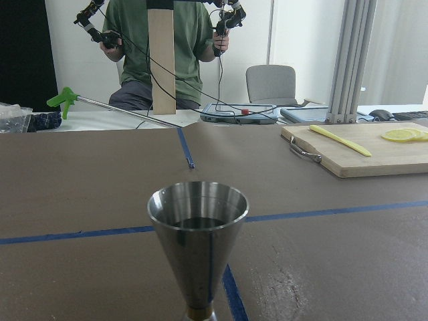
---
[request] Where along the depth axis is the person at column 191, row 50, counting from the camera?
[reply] 162.3 cm
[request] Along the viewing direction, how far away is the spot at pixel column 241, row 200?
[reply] 15.1 cm
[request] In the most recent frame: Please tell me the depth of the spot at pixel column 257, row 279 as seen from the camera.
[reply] 26.4 cm
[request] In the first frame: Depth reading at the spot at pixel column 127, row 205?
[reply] 37.7 cm
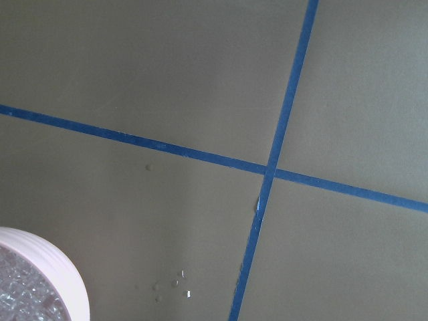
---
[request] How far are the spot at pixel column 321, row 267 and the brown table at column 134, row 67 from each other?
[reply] 29.8 cm
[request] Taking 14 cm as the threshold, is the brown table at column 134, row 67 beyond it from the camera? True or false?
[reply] true
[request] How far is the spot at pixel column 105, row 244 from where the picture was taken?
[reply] 34.5 cm
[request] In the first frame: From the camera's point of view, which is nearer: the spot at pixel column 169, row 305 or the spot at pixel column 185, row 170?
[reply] the spot at pixel column 169, row 305
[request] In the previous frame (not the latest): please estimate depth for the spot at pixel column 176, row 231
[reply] 12.7 cm
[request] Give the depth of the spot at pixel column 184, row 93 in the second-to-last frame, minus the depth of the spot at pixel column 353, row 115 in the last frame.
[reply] 126.9 cm
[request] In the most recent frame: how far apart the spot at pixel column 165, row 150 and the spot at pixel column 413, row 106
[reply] 26.8 cm
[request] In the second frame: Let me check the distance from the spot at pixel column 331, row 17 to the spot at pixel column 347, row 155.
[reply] 14.4 cm
